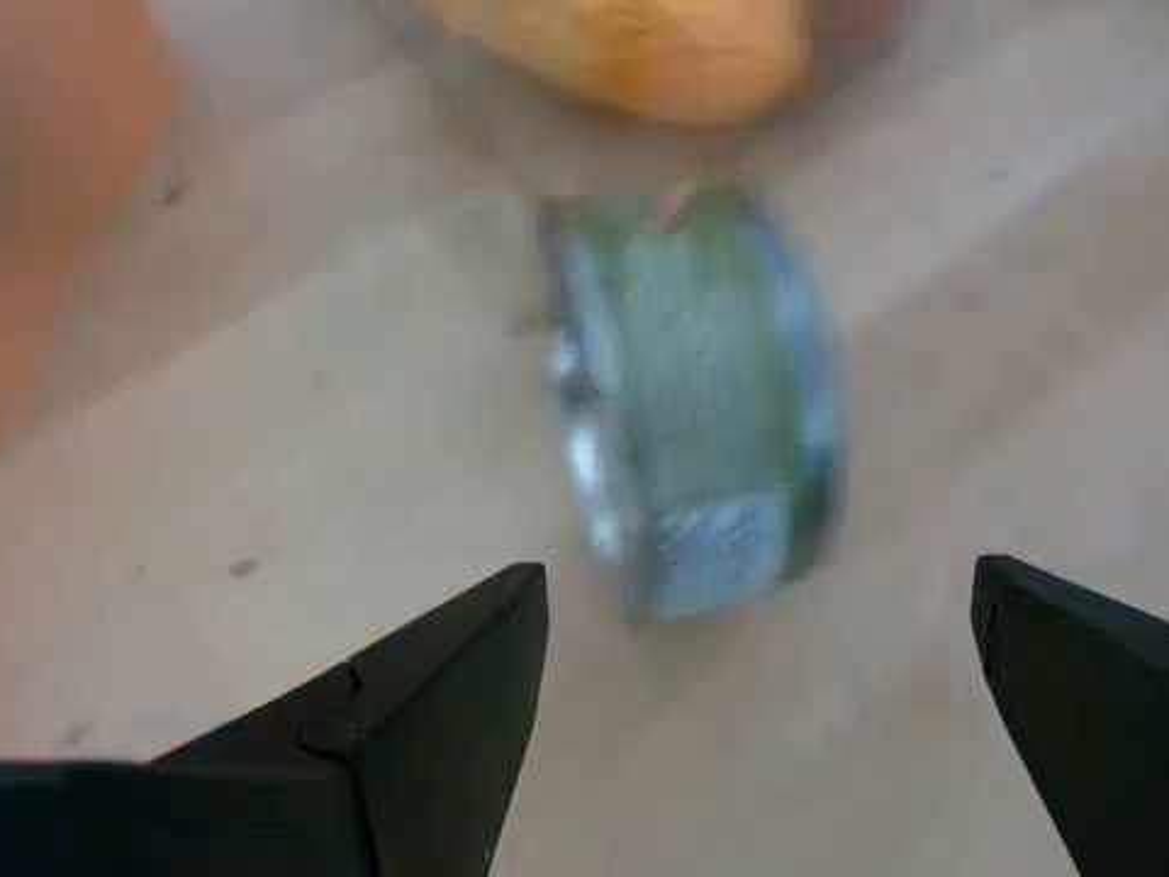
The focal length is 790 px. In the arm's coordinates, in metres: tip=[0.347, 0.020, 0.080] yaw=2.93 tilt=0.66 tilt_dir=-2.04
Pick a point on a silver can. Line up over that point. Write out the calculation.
Silver can: at (695, 381)
Where the gripper would land: (700, 607)
Offset right in the image ≈ -0.005 m
Offset up in the image ≈ 0.035 m
Image right, in the arm's axes = (cos(yaw), sin(yaw)) = (cos(2.93), sin(2.93)) = (-0.978, 0.210)
Image up, in the arm's axes = (-sin(yaw), cos(yaw)) = (-0.210, -0.978)
Move = offset right * image right + offset up * image up = -0.005 * (-0.978, 0.210) + 0.035 * (-0.210, -0.978) = (-0.002, -0.035) m
New position = tip + move = (0.347, 0.020) + (-0.002, -0.035) = (0.345, -0.015) m
Length of the move = sqrt((-0.002)^2 + (-0.035)^2) = 0.035 m
Lined up to begin with (within 0.02 m)? 0.035 >= 0.02, so no
